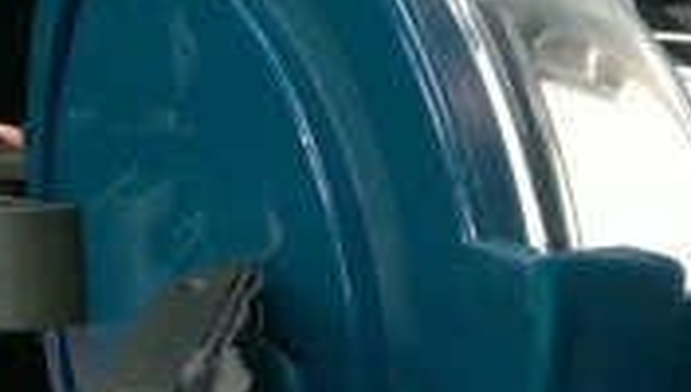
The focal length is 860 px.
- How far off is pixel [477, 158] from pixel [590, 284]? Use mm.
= 16
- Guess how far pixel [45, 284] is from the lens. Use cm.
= 17.2
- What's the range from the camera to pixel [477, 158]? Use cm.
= 7.8
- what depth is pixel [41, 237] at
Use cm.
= 16.9
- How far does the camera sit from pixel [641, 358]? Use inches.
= 2.9
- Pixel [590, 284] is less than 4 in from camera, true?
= yep
